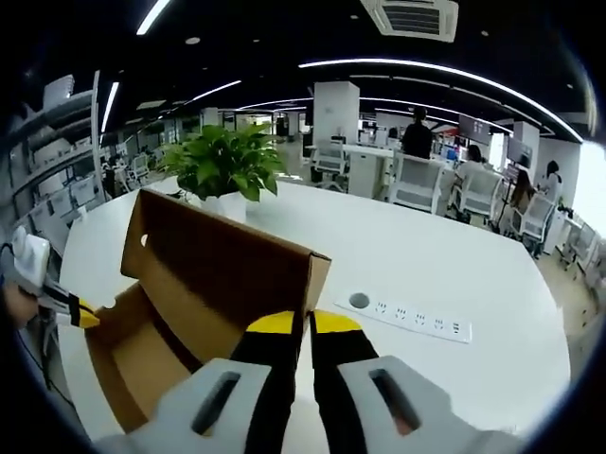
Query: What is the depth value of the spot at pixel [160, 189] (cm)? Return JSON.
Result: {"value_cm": 102.8}
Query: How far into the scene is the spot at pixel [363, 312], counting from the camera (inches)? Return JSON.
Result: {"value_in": 12.9}
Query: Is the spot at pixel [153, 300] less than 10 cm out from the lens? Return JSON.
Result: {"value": false}
